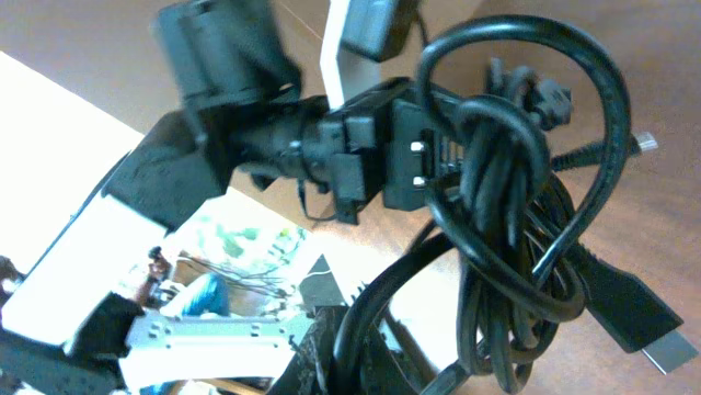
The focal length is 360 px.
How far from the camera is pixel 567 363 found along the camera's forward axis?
0.352 meters

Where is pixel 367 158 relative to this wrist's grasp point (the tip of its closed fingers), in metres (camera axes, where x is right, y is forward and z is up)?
(0.011, 0.089, 0.055)

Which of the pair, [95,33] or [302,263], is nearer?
[95,33]

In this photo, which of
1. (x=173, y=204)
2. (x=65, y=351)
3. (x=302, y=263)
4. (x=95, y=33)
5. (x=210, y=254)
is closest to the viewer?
(x=173, y=204)

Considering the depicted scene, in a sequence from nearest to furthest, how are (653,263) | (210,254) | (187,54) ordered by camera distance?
1. (187,54)
2. (653,263)
3. (210,254)

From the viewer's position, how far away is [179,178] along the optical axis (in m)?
0.238

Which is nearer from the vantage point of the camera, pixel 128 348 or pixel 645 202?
pixel 128 348

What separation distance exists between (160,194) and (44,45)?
59.6cm

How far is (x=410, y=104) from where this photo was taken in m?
0.181

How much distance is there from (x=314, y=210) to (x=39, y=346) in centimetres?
68.9

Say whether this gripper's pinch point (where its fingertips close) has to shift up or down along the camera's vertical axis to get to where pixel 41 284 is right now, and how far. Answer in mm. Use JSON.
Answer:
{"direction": "down", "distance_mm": 35}

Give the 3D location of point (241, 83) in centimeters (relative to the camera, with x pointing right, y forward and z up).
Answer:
(-6.5, 21.9, 7.0)

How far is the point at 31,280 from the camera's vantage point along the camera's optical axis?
10.90 inches

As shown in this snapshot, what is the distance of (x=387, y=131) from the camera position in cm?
18.6

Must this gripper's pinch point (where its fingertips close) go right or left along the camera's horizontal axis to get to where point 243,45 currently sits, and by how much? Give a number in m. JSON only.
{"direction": "left", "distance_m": 0.061}

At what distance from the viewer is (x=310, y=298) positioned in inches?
99.47

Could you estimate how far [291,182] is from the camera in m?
0.921

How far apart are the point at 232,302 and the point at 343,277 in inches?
88.77

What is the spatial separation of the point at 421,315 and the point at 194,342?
31.5 centimetres

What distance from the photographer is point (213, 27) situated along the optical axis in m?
0.201

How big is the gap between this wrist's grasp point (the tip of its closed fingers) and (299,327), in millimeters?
333

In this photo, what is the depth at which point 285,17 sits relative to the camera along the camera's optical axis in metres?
0.770

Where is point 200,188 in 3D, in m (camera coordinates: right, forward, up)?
(-0.100, 0.243, 0.006)

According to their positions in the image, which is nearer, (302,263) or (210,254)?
(210,254)

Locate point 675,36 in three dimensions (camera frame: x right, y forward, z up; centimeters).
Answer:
(41.1, 44.3, 20.0)

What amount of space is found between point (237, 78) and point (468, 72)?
67.5 centimetres

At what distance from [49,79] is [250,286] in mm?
2301
